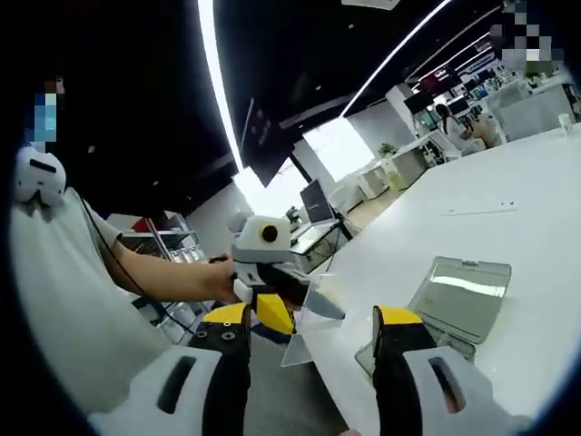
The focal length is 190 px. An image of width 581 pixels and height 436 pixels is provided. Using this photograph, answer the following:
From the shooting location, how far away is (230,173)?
13.594ft

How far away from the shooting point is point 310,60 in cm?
226.9

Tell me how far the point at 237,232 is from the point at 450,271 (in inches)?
13.82

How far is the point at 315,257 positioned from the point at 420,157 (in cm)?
360.7

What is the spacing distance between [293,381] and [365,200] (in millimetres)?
5122

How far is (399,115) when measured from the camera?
466.0cm

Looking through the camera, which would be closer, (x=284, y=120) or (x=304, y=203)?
(x=304, y=203)

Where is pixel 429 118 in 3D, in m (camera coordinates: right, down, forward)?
(2.579, -2.134, 2.933)

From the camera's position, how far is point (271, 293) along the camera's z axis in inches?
6.76

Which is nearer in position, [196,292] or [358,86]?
[196,292]

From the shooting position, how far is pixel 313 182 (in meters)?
1.02

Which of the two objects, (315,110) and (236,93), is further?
(315,110)

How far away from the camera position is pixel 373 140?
192.81 inches

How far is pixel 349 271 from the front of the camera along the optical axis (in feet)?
2.17

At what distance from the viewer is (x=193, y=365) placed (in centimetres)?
4.5

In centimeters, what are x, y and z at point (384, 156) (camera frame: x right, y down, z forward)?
(188.0, -154.1, 411.8)

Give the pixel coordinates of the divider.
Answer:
[300, 342]

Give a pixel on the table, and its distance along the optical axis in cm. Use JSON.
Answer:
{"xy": [399, 250], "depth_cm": 55.1}

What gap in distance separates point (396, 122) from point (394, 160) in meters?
2.43
